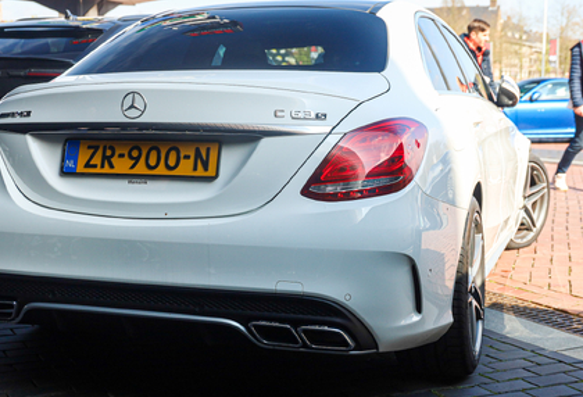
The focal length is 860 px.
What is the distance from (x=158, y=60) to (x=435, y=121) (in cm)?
114

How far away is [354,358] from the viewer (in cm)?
367

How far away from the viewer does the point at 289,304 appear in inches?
104

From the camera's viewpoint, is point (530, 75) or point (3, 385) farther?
point (530, 75)

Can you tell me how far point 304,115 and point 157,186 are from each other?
0.53m

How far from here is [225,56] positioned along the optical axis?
335cm

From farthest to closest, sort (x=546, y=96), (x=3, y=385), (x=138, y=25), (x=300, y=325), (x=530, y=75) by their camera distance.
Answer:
1. (x=530, y=75)
2. (x=546, y=96)
3. (x=138, y=25)
4. (x=3, y=385)
5. (x=300, y=325)

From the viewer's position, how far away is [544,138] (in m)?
17.9

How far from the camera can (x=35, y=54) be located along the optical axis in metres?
6.23

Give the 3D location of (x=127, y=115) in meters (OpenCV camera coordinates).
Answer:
(-0.54, -0.27, 2.76)

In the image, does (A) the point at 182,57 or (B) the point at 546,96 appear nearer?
(A) the point at 182,57

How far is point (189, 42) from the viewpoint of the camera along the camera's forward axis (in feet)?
11.6

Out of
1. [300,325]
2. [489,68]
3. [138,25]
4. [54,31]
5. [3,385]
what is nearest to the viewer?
[300,325]

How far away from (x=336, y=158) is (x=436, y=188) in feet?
1.36

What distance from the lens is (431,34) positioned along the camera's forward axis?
401cm

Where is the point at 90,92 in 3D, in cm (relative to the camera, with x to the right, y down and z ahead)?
(-68, -36, 285)

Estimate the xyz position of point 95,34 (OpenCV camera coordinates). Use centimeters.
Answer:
(-147, -123, 629)

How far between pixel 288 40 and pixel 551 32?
206 ft

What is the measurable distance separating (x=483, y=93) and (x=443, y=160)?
6.62ft

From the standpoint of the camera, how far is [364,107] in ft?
9.01

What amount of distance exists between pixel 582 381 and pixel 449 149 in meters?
1.16

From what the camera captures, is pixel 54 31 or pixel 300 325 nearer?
pixel 300 325

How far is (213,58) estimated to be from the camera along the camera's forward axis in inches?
132
